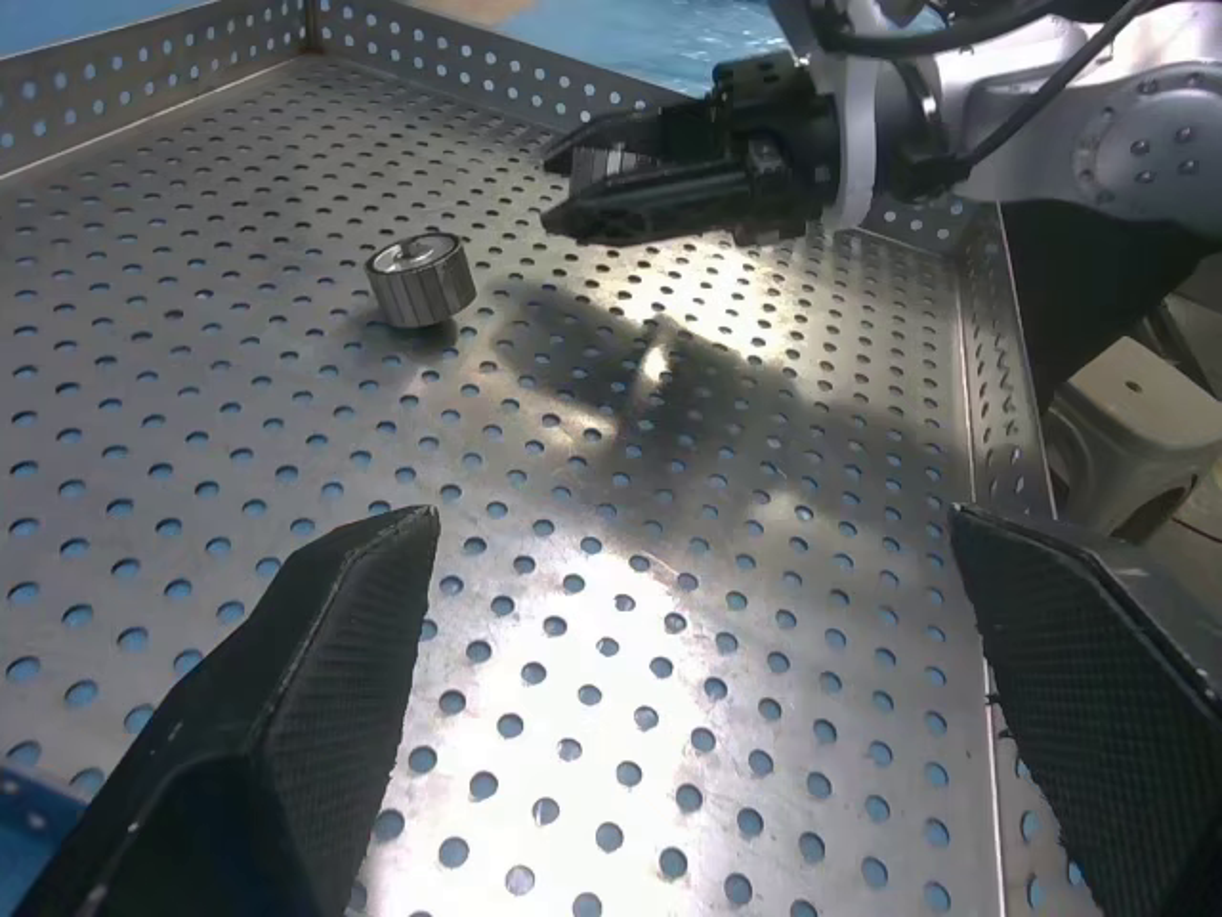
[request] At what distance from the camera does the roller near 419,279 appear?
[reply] 26.0 cm
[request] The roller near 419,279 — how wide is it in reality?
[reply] 3.5 cm
